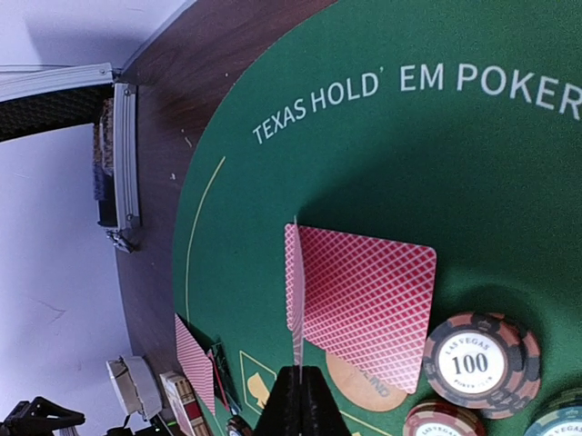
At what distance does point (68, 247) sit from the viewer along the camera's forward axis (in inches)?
21.04

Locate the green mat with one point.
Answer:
(382,182)

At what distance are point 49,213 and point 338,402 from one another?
0.653 meters

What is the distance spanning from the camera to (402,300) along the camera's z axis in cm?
11.5

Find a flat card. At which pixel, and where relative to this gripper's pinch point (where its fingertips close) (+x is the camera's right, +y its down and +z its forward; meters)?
(368, 304), offset (0.030, -0.016, 0.036)

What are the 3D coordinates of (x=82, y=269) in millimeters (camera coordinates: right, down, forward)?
(-466, 117, 557)

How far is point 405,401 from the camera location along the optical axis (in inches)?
4.63

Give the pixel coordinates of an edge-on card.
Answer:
[296, 291]

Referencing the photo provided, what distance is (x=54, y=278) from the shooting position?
1.700 feet

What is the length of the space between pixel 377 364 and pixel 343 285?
40 millimetres

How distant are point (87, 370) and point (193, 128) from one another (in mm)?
703

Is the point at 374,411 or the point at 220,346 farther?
the point at 220,346

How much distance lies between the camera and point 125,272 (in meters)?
0.512

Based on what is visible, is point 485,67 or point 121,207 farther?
point 121,207

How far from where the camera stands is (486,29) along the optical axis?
0.081m

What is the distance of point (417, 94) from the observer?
106 millimetres

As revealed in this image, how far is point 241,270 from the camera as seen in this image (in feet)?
0.668

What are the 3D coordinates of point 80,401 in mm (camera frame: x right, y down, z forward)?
(-549, 474, 555)

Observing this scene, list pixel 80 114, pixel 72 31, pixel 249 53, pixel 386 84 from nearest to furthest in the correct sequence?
pixel 386 84 → pixel 249 53 → pixel 72 31 → pixel 80 114

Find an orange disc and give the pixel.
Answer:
[359,384]

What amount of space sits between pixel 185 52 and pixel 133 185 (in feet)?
0.669
